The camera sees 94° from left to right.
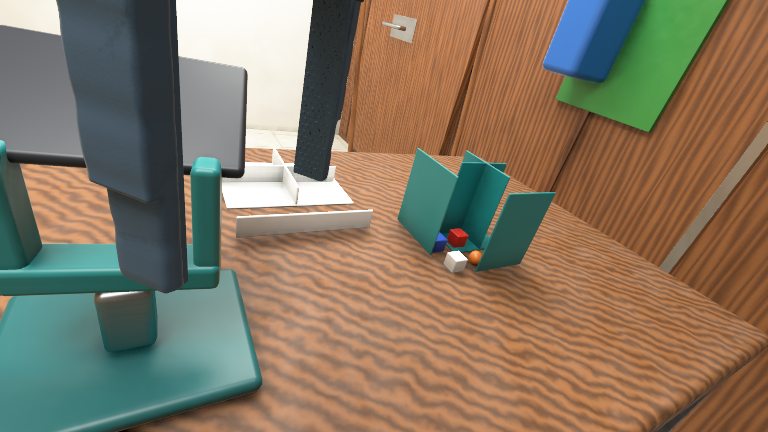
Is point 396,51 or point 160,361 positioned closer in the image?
point 160,361

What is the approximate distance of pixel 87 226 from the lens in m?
0.418

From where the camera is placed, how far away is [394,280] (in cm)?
46.0

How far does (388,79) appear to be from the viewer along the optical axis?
259.0 cm

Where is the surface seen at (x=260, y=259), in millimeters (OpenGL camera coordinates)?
(-150, -53, -436)

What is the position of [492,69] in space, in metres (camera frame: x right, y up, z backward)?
(0.551, 0.744, -1.827)

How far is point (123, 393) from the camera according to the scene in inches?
10.06

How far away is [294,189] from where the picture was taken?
55.8cm

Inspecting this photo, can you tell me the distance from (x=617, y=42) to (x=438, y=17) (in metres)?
1.112

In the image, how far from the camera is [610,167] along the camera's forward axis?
1.362 meters

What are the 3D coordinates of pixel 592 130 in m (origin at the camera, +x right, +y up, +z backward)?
(0.819, 0.336, -1.413)

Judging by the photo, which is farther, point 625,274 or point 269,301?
point 625,274

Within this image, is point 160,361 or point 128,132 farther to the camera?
point 160,361

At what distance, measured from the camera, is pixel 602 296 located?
539mm

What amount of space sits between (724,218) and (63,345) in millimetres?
1515

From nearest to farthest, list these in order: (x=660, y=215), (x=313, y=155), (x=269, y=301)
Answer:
(x=313, y=155), (x=269, y=301), (x=660, y=215)

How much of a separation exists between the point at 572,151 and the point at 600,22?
0.488 meters

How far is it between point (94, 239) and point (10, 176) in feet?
0.739

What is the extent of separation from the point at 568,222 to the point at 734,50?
2.796ft

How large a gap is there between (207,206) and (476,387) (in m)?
0.289

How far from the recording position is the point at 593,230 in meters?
0.756

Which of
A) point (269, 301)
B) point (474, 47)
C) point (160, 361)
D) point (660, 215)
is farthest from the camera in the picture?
point (474, 47)

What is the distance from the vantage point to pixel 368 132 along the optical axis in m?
2.891
